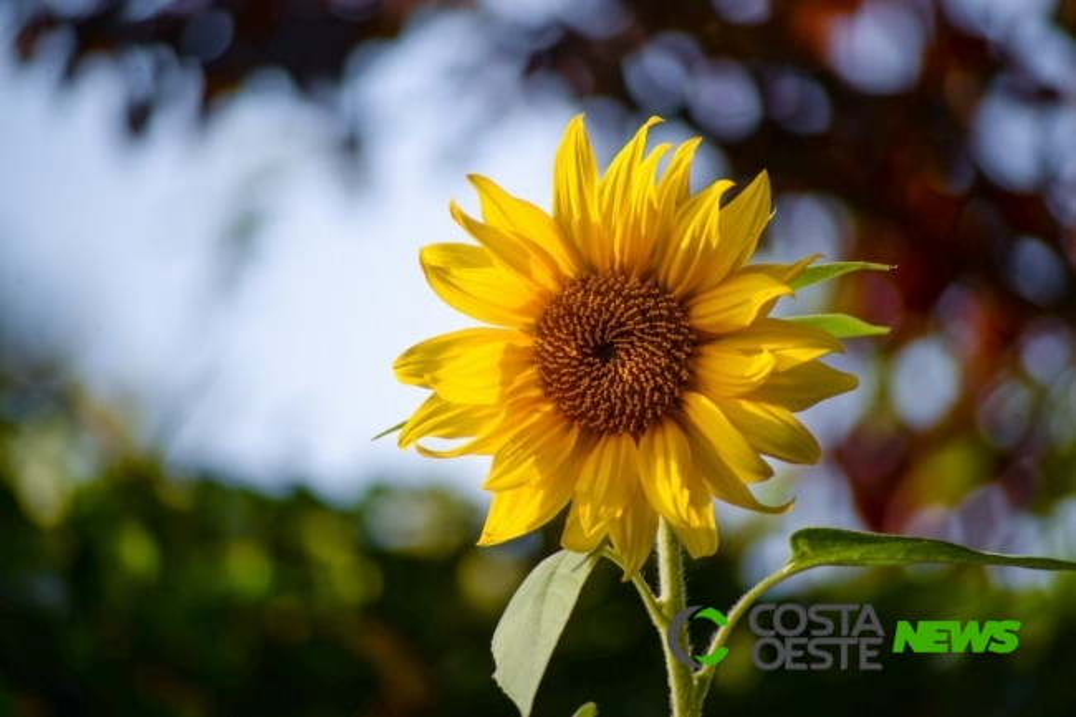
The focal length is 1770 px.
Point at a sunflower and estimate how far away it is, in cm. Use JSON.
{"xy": [619, 351], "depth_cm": 56.1}
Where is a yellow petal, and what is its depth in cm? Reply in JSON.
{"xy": [631, 204], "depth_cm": 55.2}
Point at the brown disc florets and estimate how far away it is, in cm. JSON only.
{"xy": [613, 351], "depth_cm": 56.5}
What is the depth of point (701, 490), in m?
0.535
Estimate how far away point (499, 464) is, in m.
0.535
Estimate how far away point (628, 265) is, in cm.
56.2
